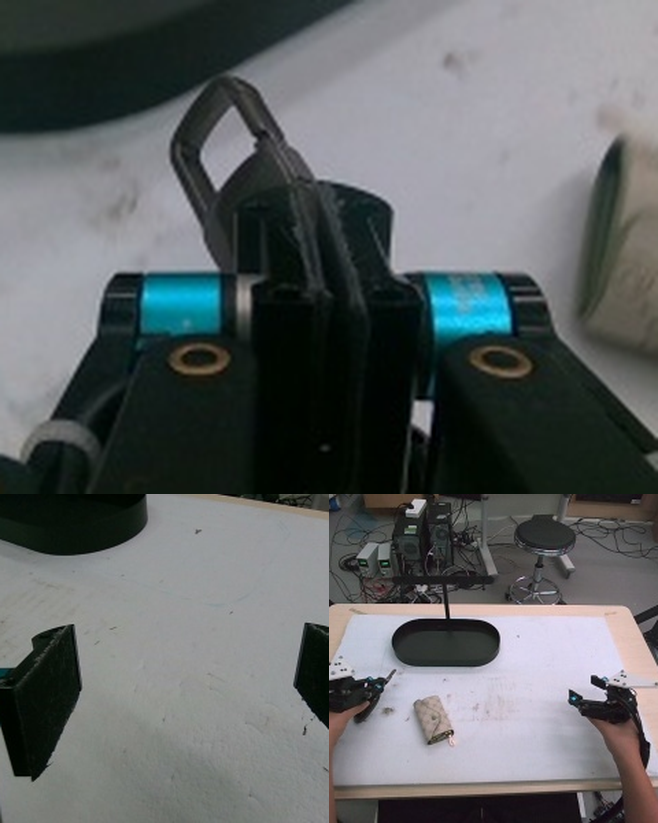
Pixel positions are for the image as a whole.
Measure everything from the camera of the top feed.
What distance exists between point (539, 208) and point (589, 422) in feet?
0.473

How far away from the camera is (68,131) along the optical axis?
206 mm

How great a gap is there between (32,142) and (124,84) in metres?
0.032

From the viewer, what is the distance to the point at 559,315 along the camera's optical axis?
18.5 cm

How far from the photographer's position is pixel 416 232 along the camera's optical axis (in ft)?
0.646

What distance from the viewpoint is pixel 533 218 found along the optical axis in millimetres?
204

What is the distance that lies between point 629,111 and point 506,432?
0.197 meters

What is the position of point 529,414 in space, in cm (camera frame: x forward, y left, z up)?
(7.0, -1.8, -1.6)

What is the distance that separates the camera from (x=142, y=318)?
9.0 centimetres

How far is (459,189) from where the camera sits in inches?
8.22

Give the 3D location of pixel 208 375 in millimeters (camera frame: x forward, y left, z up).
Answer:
(72, 12, -13)

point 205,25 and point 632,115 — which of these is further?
point 632,115

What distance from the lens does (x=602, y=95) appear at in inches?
9.52

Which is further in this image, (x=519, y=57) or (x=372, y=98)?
(x=519, y=57)

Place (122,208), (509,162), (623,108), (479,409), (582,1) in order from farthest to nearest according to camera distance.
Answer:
(582,1)
(623,108)
(509,162)
(122,208)
(479,409)

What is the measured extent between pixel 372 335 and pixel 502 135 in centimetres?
15.2

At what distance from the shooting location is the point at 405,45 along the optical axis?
24.9 centimetres

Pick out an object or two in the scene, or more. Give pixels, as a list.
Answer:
- small black carabiner clip (225, 145)
